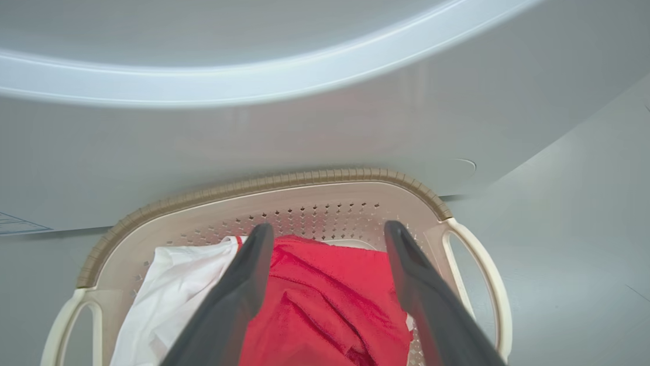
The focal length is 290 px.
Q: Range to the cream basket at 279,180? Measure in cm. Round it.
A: approximately 19 cm
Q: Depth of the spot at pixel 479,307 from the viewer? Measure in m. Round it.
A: approximately 0.33 m
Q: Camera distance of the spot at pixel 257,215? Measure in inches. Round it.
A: approximately 8 in
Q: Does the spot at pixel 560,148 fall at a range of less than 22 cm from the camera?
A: no
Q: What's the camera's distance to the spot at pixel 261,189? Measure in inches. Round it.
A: approximately 8 in
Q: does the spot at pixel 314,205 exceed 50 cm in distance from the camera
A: no
